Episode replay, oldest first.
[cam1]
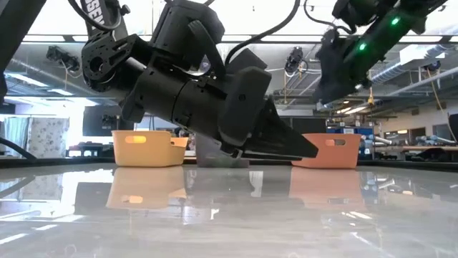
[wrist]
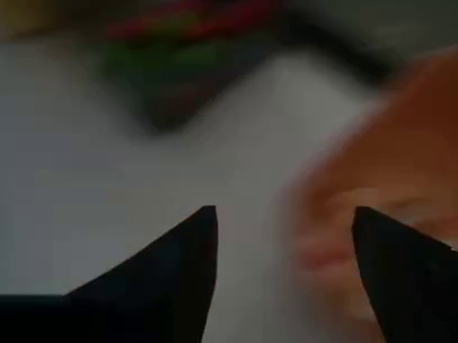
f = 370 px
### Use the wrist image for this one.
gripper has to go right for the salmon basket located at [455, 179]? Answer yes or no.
Yes

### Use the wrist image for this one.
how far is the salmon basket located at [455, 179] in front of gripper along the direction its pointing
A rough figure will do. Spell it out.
One hundred seventy-one millimetres

